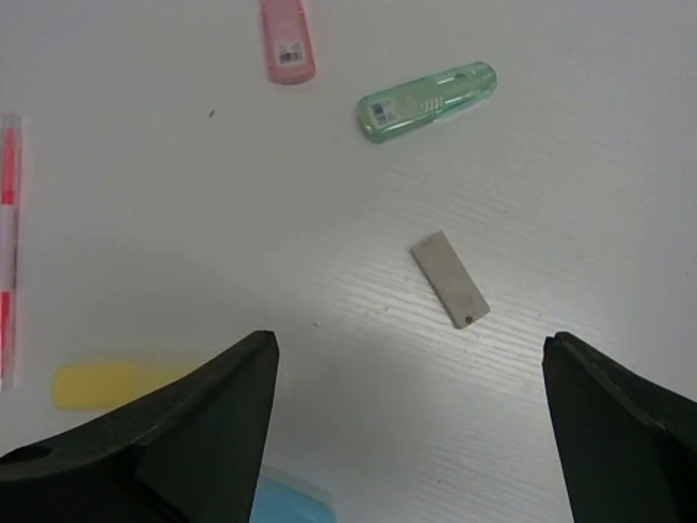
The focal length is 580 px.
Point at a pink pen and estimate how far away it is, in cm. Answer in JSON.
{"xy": [5, 247], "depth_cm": 31.4}
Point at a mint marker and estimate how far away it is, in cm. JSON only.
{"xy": [423, 100], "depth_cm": 33.6}
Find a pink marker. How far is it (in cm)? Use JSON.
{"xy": [285, 33], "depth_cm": 33.4}
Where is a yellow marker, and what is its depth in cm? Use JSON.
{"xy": [118, 381], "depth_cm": 30.4}
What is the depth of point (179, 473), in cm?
8.8
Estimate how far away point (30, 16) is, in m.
0.33
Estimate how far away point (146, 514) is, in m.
0.08
